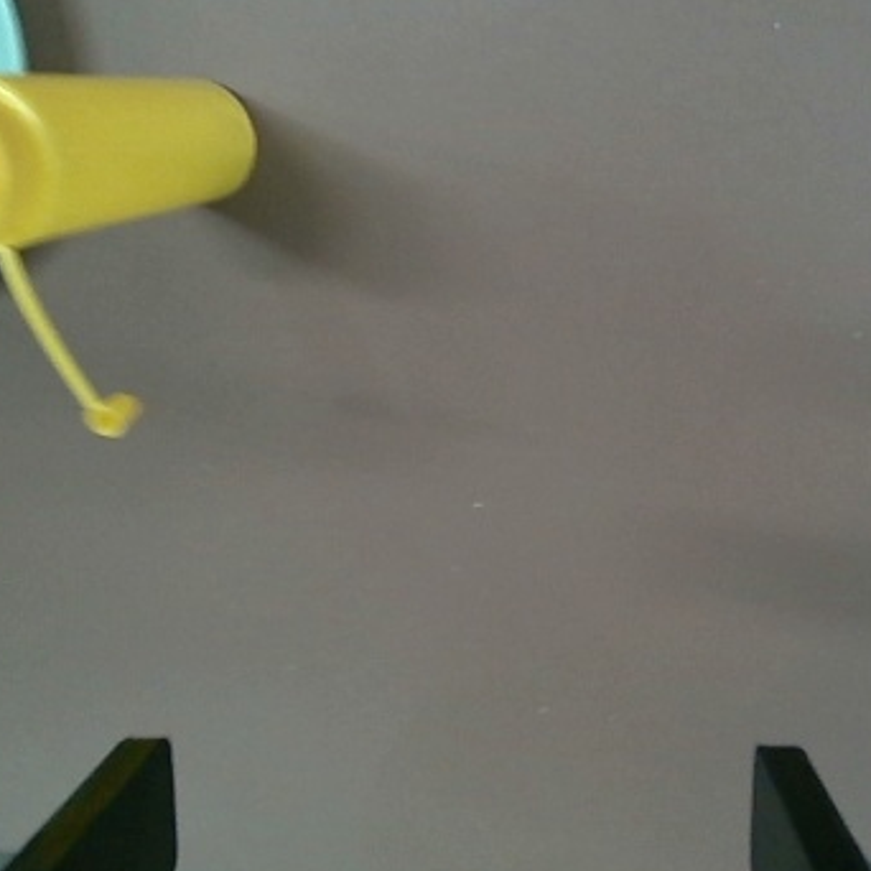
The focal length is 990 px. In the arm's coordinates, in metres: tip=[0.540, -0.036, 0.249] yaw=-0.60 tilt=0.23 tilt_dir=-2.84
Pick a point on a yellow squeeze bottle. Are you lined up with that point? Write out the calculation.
Yellow squeeze bottle: at (3, 164)
Where the gripper would land: (595, 377)
Offset right in the picture ≈ -0.140 m
Offset up in the picture ≈ 0.093 m
Picture right, in the arm's axes = (cos(yaw), sin(yaw)) = (cos(-0.60), sin(-0.60)) = (0.825, -0.565)
Picture up, in the arm's axes = (-sin(yaw), cos(yaw)) = (0.565, 0.825)
Move = offset right × picture right + offset up × picture up = -0.140 × (0.825, -0.565) + 0.093 × (0.565, 0.825) = (-0.063, 0.156) m
Goal = tip + move = (0.540, -0.036) + (-0.063, 0.156) = (0.477, 0.120) m
Length of the move = √((-0.063)² + 0.156²) = 0.168 m
Lined up (within 0.02 m)? 0.168 ≥ 0.02, so no
